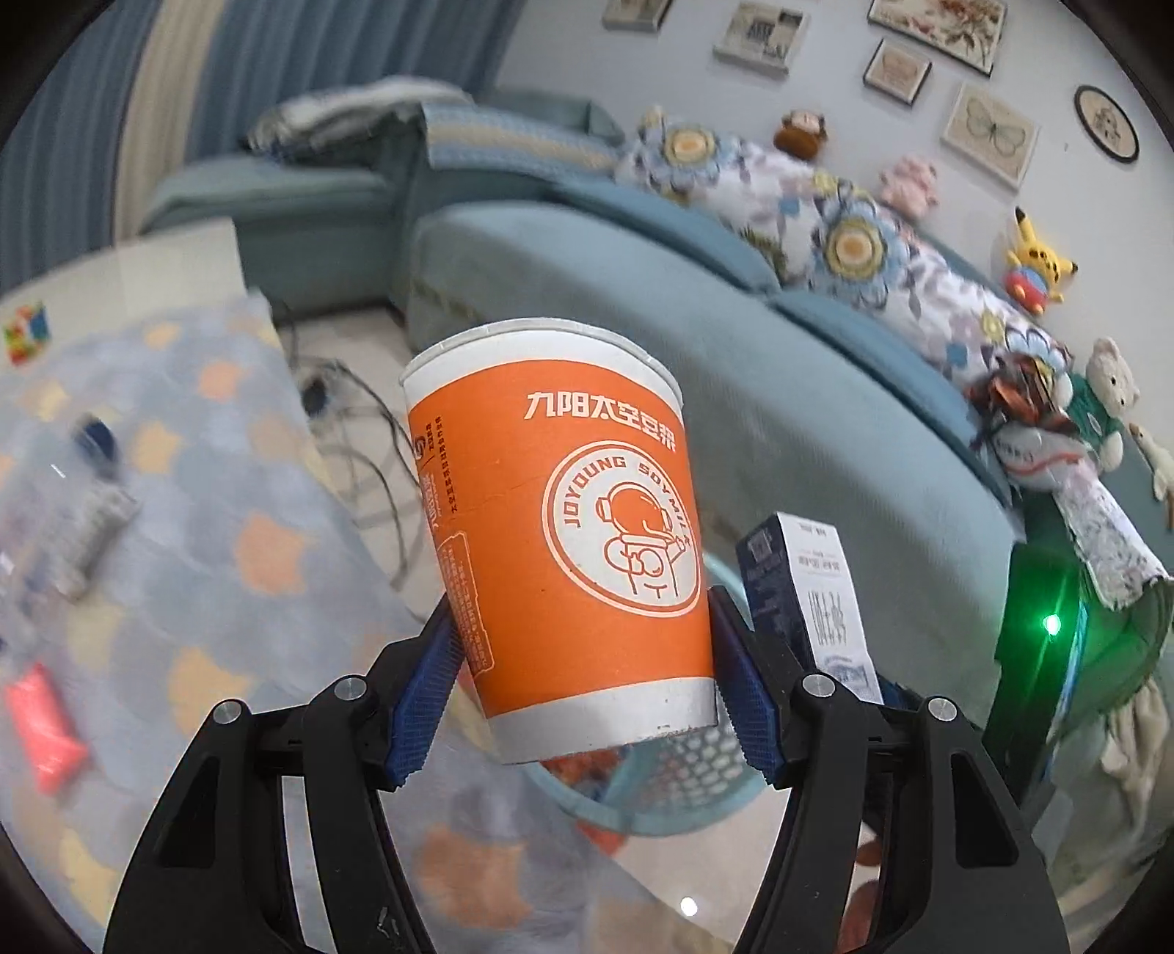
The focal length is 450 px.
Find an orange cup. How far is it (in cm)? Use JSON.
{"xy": [565, 535], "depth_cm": 9.4}
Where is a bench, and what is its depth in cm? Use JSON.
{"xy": [219, 529], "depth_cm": 19.9}
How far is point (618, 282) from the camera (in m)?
0.708
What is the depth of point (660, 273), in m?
0.782
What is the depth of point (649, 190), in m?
1.084
